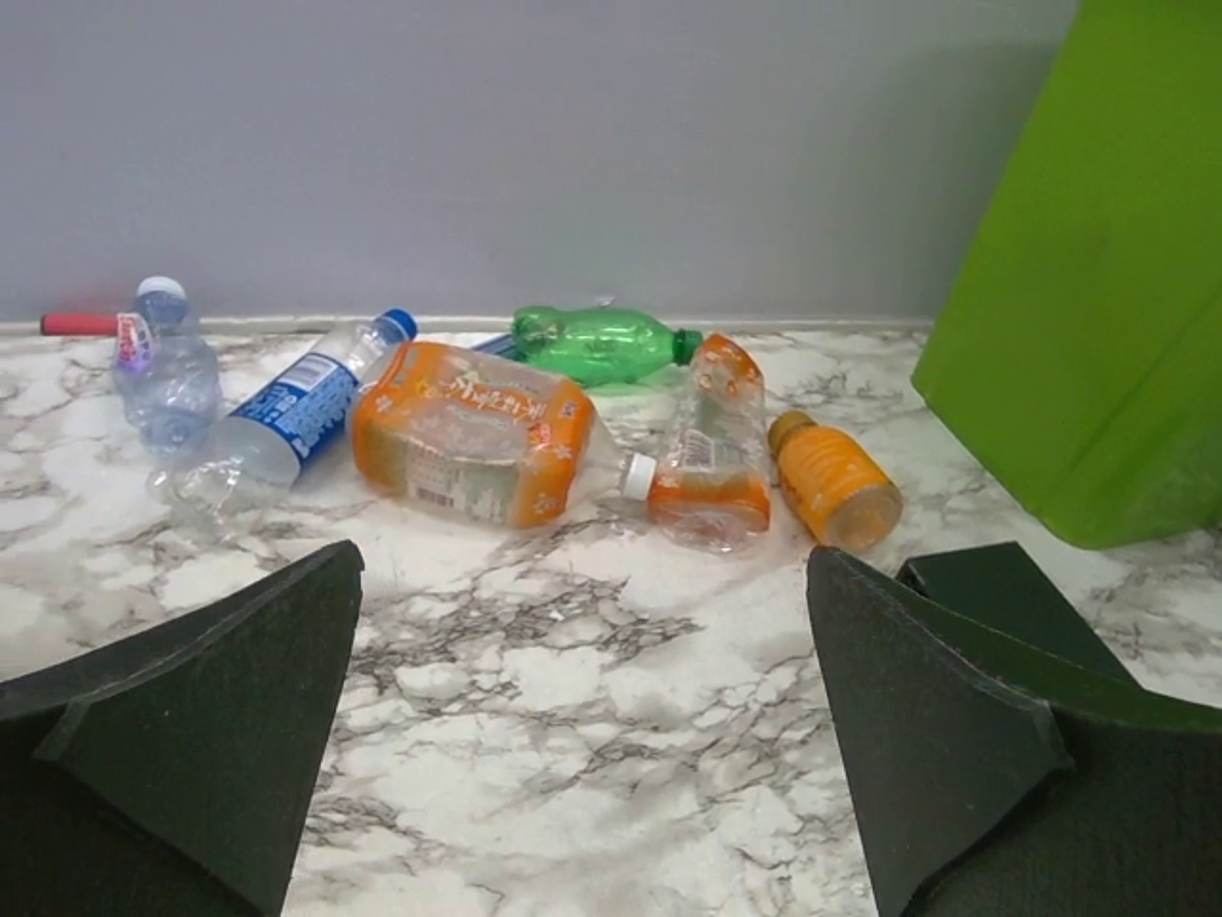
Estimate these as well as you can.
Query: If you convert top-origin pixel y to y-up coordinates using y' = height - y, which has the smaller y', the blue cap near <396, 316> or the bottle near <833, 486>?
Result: the bottle
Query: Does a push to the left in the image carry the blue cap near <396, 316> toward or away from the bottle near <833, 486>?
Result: away from
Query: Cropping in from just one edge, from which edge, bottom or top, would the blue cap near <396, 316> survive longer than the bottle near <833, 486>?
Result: bottom
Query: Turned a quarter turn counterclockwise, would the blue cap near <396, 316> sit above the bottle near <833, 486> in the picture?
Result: no
